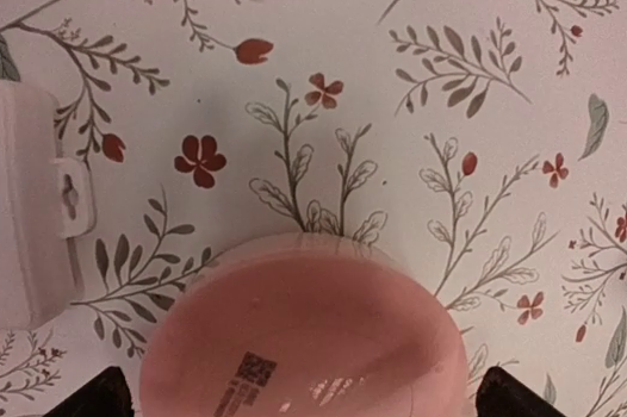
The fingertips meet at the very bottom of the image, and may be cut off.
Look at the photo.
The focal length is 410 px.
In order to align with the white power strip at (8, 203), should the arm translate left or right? left
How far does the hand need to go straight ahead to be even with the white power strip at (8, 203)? ~1.0 inches
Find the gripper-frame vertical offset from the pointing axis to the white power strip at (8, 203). up: 1.6 inches
